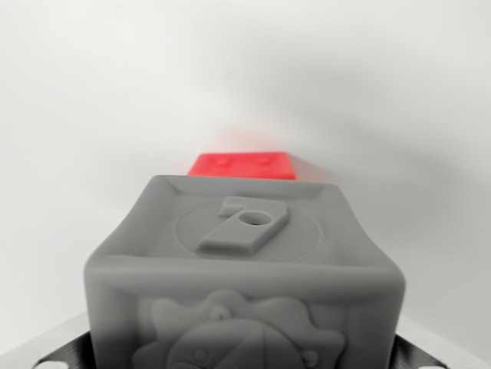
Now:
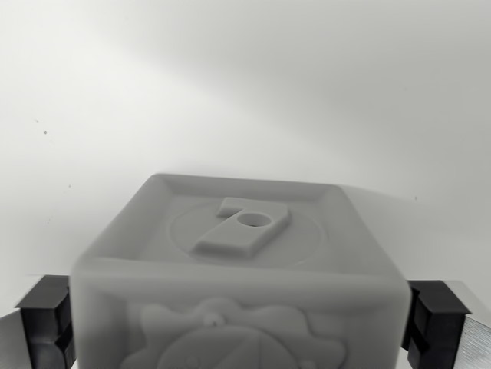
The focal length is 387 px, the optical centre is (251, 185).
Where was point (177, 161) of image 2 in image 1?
out of view
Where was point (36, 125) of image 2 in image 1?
out of view
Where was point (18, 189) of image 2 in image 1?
out of view
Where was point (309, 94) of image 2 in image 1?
out of view
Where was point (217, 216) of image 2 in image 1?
moved
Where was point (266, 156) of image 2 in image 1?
out of view
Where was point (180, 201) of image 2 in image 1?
moved
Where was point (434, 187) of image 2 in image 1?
out of view
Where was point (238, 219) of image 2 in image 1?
moved
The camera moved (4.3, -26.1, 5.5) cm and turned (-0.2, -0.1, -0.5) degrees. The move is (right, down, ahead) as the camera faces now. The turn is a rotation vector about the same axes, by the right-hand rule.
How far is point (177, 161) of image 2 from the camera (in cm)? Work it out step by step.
Same point in image 1: out of view, so can't triangulate
Depth ≈ 11.0 cm
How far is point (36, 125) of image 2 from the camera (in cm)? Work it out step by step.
Same point in image 1: out of view, so can't triangulate
Depth ≈ 10.7 cm
